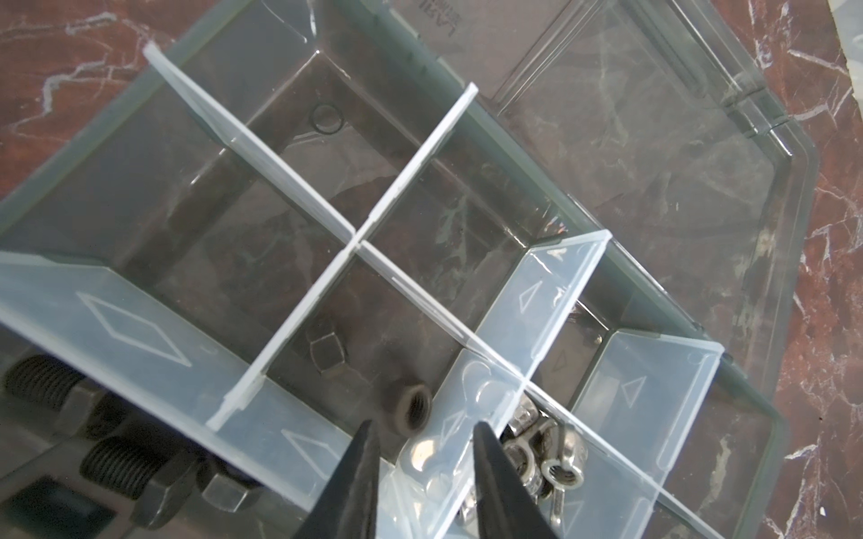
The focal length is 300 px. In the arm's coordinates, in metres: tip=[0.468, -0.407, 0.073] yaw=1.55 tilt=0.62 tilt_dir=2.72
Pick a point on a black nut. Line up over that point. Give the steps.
Black nut: pixel (414, 409)
Where the gripper would land: (397, 391)
Gap right in the picture ≈ 0.008 m
Gap up in the picture ≈ -0.009 m
Picture right, in the arm's axes = (cos(yaw), sin(yaw)) = (cos(1.55), sin(1.55)) = (0.021, 1.000)
Picture up, in the arm's axes = (-sin(yaw), cos(yaw)) = (-1.000, 0.021)
Move = gap right · picture right + gap up · picture up = 0.008 · (0.021, 1.000) + (-0.009) · (-1.000, 0.021) = (0.009, 0.008) m
New position = tip + move = (0.468, -0.407) + (0.009, 0.008) = (0.477, -0.399) m
Length of the move = √(0.009² + 0.008²) = 0.012 m
Lined up to begin with (within 0.02 m)? 0.012 < 0.02, so yes
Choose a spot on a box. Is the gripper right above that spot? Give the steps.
Box: pixel (655, 299)
Where the gripper would land: (397, 391)
Gap right in the picture ≈ 0.110 m
Gap up in the picture ≈ 0.040 m
Picture right, in the arm's axes = (cos(yaw), sin(yaw)) = (cos(1.55), sin(1.55)) = (0.021, 1.000)
Picture up, in the arm's axes = (-sin(yaw), cos(yaw)) = (-1.000, 0.021)
Move = gap right · picture right + gap up · picture up = 0.110 · (0.021, 1.000) + 0.040 · (-1.000, 0.021) = (-0.038, 0.111) m
New position = tip + move = (0.468, -0.407) + (-0.038, 0.111) = (0.430, -0.296) m
Length of the move = √((-0.038)² + 0.111²) = 0.117 m
Lined up (within 0.02 m)? 0.117 ≥ 0.02, so no
